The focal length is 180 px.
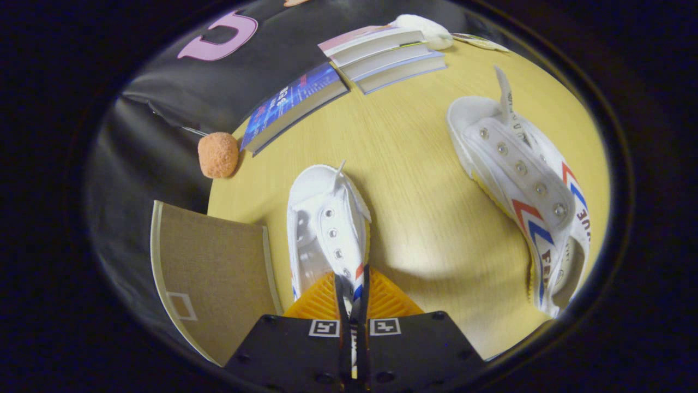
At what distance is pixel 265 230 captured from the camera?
0.846ft

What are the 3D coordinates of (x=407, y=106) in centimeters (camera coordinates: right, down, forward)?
(6.9, -14.2, 18.9)

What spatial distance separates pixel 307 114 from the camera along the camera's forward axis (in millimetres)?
279

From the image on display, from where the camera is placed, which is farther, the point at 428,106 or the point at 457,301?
the point at 428,106

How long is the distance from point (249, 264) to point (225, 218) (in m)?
0.258

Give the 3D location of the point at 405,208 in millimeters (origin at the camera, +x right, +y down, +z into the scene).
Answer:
(52, 6, 169)

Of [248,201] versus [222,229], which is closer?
[222,229]

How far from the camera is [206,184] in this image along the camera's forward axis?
54.3 cm

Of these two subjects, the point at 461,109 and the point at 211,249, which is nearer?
the point at 461,109

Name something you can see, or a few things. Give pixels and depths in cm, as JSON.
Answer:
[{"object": "white canvas shoe", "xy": [326, 224], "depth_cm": 15.2}, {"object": "wooden table", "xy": [414, 180], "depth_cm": 16.9}, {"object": "orange fuzzy ball", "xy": [218, 155], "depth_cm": 33.2}, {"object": "blue book", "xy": [292, 106], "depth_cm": 26.2}, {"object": "tan fabric storage box", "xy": [212, 273], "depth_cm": 14.9}]

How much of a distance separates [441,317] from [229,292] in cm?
22.9

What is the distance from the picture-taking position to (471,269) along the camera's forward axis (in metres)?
0.124

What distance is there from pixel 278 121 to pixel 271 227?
0.721 ft

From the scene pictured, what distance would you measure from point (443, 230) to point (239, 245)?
246 mm

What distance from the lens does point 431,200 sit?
158 mm

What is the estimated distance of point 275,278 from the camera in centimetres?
22.7

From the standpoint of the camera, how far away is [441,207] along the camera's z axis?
152 mm

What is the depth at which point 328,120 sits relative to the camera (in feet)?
0.820
